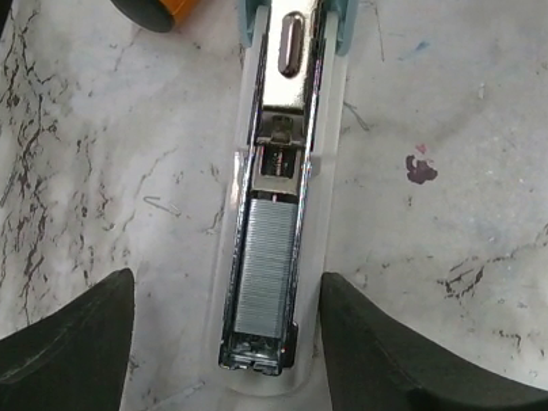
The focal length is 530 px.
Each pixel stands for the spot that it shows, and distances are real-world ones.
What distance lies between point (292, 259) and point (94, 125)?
3.20 inches

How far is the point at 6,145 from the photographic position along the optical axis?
0.169m

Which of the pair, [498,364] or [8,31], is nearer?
[498,364]

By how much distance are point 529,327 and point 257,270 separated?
0.079 meters

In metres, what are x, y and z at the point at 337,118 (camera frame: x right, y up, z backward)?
(0.019, 0.026, -0.160)

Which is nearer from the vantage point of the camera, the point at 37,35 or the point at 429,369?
the point at 429,369

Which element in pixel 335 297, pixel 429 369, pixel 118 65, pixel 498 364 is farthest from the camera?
pixel 118 65

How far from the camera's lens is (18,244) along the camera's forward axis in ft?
0.537

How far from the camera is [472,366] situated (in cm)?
8.5

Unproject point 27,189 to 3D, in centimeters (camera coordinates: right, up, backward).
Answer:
(-7.9, 0.5, -16.6)

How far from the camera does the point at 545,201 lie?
15.3 centimetres

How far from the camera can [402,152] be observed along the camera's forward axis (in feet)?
0.518

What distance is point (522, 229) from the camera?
0.152 m

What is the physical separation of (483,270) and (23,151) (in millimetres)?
145

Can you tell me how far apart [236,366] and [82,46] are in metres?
0.114

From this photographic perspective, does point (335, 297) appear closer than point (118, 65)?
Yes

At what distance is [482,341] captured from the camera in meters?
0.149

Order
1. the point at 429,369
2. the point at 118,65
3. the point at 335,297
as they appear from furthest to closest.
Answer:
the point at 118,65
the point at 335,297
the point at 429,369

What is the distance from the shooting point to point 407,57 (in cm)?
16.2

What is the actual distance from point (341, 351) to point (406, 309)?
0.144 feet

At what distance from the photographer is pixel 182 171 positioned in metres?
0.163

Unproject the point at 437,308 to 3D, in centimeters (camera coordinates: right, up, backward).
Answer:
(4.6, -2.9, -15.1)

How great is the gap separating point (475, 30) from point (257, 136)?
7.8 centimetres
